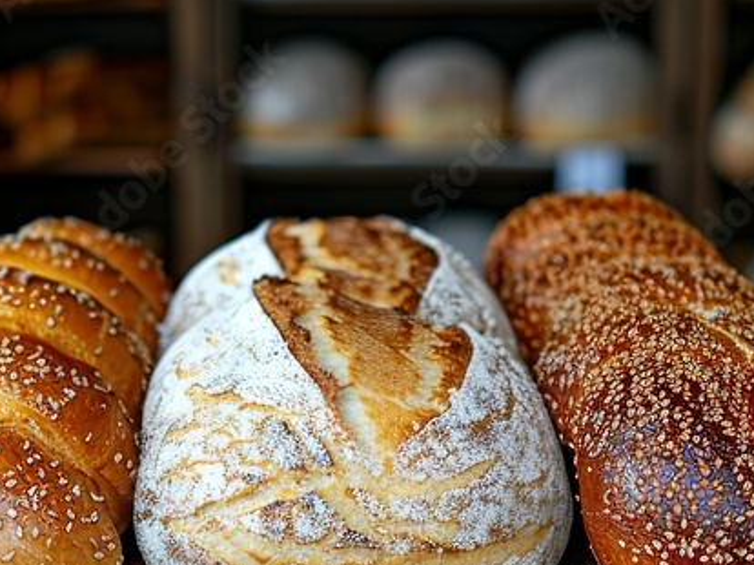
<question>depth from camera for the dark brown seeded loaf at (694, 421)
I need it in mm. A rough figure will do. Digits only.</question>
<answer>742</answer>
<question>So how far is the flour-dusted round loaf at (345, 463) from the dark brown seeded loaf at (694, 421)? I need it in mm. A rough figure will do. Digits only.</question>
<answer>129</answer>
